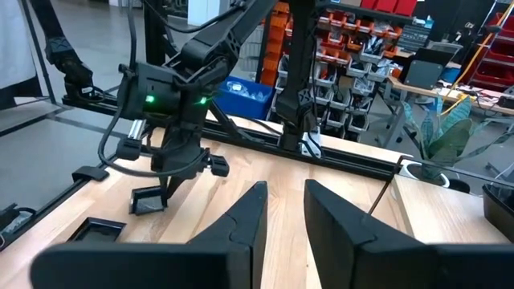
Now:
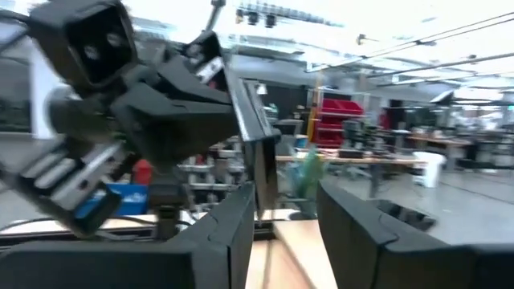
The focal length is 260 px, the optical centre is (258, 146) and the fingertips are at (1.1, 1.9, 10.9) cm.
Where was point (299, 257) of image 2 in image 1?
[407, 211]
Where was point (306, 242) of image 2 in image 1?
[417, 202]
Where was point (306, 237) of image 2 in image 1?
[419, 197]
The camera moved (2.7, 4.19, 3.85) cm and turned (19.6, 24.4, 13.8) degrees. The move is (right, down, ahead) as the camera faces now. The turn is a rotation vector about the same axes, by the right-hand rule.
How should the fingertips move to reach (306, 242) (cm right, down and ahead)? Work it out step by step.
In image 1: (417, 202)
Lens distortion: small
Corrected for the turn = (417, 202) rotated by (-19.6, -24.4, -13.8) degrees = (317, 261)
Shift in y = 261 − 242 = 19 px
Pixels from centre = 261 − 146 = 115 px
Depth = (focal length × move down − pixels from centre × move ahead) ÷ shift = (260 × 4.19 − 115 × 3.85) ÷ 19 = (1089.4 − 442.75) ÷ 19 = 646.65 ÷ 19 = 34.0 cm
Right of the camera = (x − centre x) × depth ÷ focal length = (306 − 258) × 34.0 ÷ 260 = 6.3 cm
Down from the camera = (y − centre y) × depth ÷ focal length = (242 − 146) × 34.0 ÷ 260 = 12.6 cm
Offset = (right, down, depth) − fingertips = (6.3, 12.6, 34.0) − (1.1, 1.9, 10.9) = (5.2, 10.7, 23.1) cm
Between the fingers? no
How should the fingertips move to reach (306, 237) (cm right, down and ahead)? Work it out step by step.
In image 1: (419, 197)
Lens distortion: small
Corrected for the turn = (419, 197) rotated by (-19.6, -24.4, -13.8) degrees = (317, 256)
Shift in y = 256 − 237 = 19 px
Pixels from centre = 256 − 146 = 110 px
Depth = (focal length × move down − pixels from centre × move ahead) ÷ shift = (260 × 4.19 − 110 × 3.85) ÷ 19 = (1089.4 − 423.5) ÷ 19 = 665.9 ÷ 19 = 35.0 cm
Right of the camera = (x − centre x) × depth ÷ focal length = (306 − 258) × 35.0 ÷ 260 = 6.5 cm
Down from the camera = (y − centre y) × depth ÷ focal length = (237 − 146) × 35.0 ÷ 260 = 12.2 cm
Offset = (right, down, depth) − fingertips = (6.5, 12.2, 35.0) − (1.1, 1.9, 10.9) = (5.4, 10.3, 24.1) cm
Between the fingers? no
